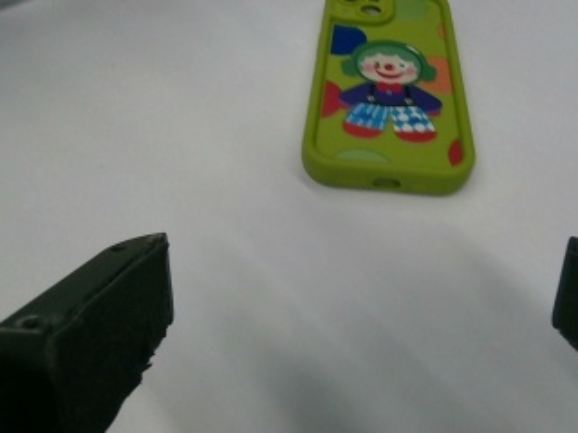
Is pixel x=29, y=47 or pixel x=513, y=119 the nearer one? pixel x=513, y=119
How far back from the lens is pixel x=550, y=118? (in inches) approximately 7.3 inches
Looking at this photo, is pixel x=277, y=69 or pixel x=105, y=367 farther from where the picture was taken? pixel x=277, y=69
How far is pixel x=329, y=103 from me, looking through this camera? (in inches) approximately 7.3 inches
